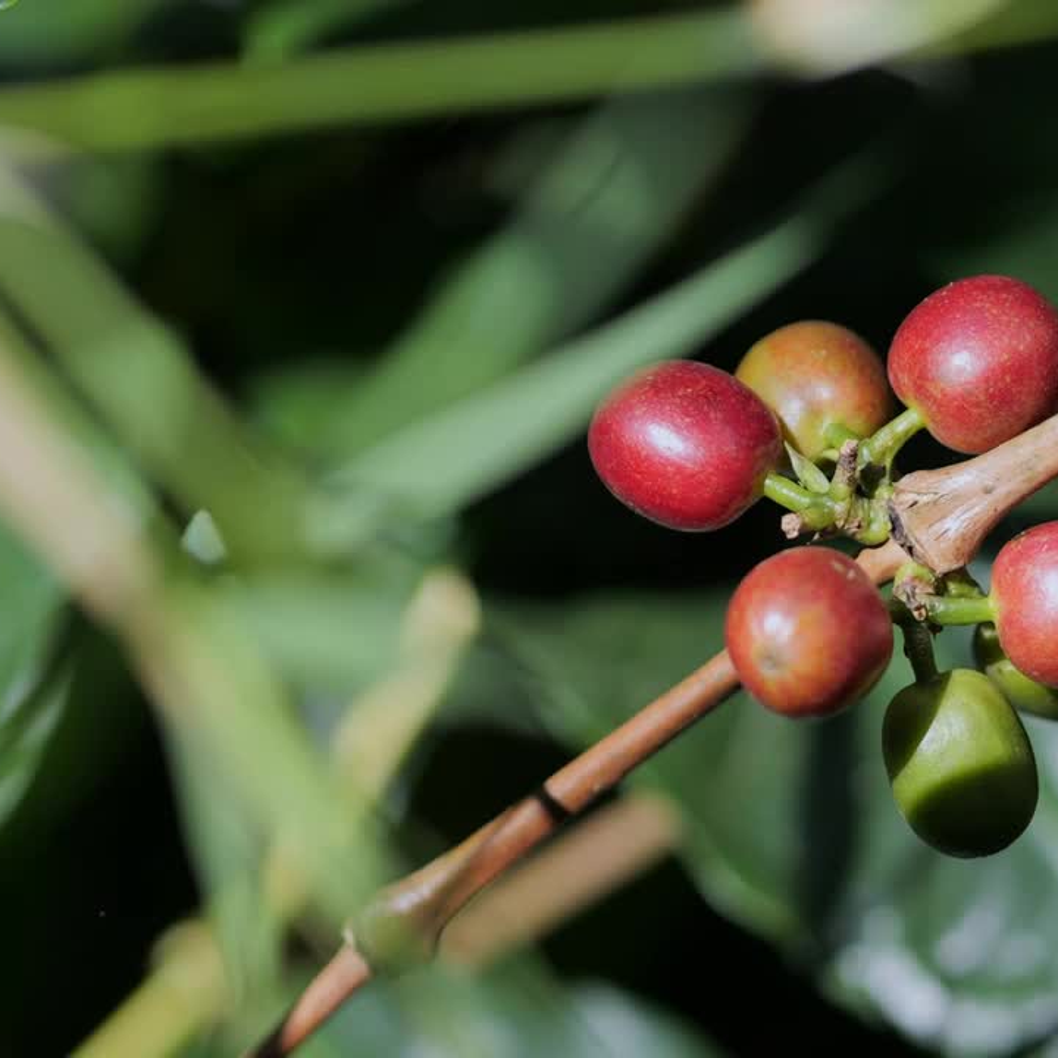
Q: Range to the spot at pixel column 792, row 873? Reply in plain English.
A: I'd say 27.5 centimetres.
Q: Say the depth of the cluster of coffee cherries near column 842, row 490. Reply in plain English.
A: About 18.5 centimetres.
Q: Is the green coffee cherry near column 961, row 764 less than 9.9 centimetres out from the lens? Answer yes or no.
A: no
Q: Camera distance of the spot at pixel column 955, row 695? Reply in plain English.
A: 18.6 centimetres or so.
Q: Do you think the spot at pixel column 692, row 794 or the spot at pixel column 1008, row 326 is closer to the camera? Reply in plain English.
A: Pretty sure it's the spot at pixel column 1008, row 326.
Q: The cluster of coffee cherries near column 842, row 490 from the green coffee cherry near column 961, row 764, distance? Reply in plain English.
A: 2.2 centimetres
